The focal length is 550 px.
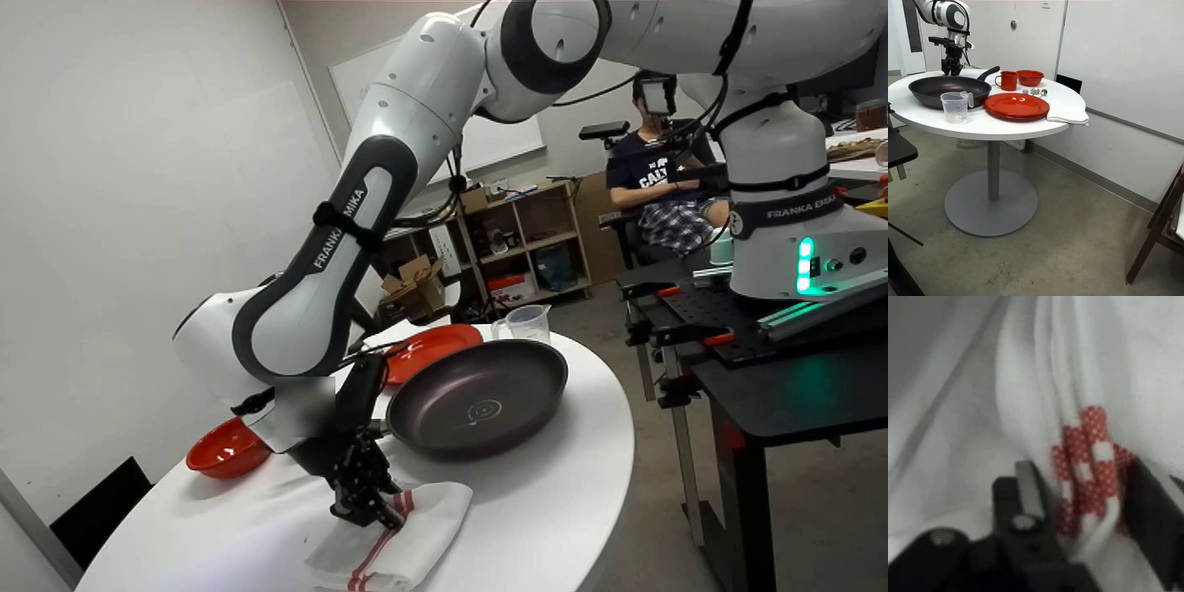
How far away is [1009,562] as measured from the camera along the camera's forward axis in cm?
11.6

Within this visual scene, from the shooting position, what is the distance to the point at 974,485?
168mm

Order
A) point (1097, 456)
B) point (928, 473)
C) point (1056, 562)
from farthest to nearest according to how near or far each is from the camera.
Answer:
1. point (928, 473)
2. point (1097, 456)
3. point (1056, 562)

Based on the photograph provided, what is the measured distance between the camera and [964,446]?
17.1 cm

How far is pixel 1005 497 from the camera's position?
0.147m

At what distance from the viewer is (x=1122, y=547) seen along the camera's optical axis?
0.162 m

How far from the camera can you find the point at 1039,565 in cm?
10.6

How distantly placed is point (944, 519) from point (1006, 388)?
46 millimetres

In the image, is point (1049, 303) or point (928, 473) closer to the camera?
point (1049, 303)

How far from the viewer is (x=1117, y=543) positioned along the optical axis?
16.2cm

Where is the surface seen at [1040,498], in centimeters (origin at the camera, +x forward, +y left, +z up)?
(14.5, -0.1, -1.4)

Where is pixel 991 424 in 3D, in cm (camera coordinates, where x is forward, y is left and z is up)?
(16.9, 1.4, 0.6)

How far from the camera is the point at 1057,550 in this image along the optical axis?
0.120m

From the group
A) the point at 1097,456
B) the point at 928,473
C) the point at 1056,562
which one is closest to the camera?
the point at 1056,562

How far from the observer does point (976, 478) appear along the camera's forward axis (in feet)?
0.551

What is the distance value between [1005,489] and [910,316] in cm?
6.9

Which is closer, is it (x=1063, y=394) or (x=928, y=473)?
(x=1063, y=394)

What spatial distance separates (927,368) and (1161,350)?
0.074 m

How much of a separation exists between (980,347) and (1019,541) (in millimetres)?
76

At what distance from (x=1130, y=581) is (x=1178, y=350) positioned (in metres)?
0.069

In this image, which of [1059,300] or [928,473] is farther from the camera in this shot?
[928,473]

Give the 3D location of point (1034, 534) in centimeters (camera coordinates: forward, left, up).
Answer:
(12.5, 0.0, -2.1)
